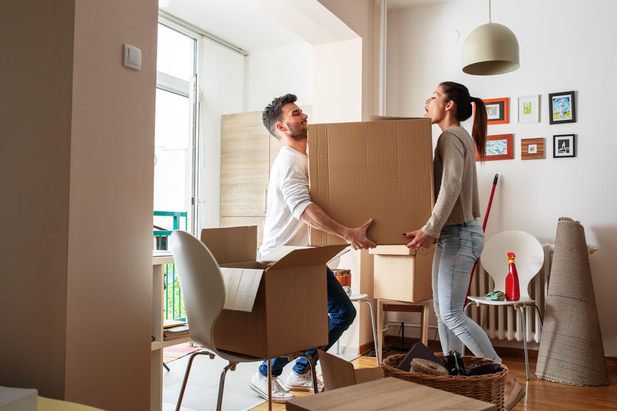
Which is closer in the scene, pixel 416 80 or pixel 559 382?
pixel 559 382

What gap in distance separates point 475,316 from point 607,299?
816 millimetres

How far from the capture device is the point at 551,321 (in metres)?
3.11

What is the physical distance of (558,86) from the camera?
3617 mm

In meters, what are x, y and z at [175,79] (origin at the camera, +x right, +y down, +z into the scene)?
(-1.16, -1.09, 4.67)

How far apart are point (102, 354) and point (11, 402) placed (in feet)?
2.02

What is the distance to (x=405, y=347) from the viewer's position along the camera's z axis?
3.87 m

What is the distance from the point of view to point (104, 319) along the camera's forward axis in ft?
5.54

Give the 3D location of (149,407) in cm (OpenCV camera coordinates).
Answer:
(-55, 70, 187)

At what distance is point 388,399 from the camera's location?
108cm

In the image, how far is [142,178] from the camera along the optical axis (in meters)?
1.84

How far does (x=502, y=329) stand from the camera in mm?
3564

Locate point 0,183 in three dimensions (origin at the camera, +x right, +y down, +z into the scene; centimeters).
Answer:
(-94, -7, 165)

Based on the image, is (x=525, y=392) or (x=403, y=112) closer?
(x=525, y=392)

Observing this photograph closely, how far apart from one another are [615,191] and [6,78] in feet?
11.2

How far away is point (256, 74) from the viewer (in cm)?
521

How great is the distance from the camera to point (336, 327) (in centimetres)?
242

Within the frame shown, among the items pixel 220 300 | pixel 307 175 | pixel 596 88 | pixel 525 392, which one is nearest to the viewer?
pixel 220 300

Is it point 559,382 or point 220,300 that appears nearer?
point 220,300

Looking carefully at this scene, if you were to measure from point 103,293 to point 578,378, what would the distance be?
254cm

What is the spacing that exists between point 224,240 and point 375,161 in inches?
24.3

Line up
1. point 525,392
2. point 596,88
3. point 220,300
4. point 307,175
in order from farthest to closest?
point 596,88 → point 525,392 → point 307,175 → point 220,300

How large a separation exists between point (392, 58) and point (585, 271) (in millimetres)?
2085
